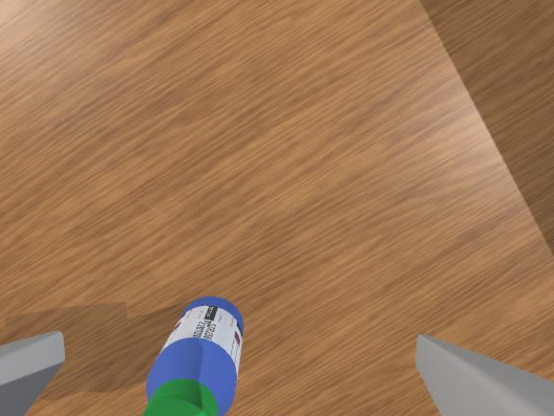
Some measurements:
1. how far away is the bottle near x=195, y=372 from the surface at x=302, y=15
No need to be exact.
20 centimeters
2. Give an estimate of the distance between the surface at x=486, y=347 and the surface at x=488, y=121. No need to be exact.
15 centimeters
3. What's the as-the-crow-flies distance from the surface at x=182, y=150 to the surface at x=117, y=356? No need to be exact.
14 centimeters
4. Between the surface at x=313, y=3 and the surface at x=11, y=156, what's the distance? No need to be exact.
20 centimeters
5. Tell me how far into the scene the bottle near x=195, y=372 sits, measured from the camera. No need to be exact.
14 centimeters
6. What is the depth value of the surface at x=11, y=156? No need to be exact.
20 centimeters
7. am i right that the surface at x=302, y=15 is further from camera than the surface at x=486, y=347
no
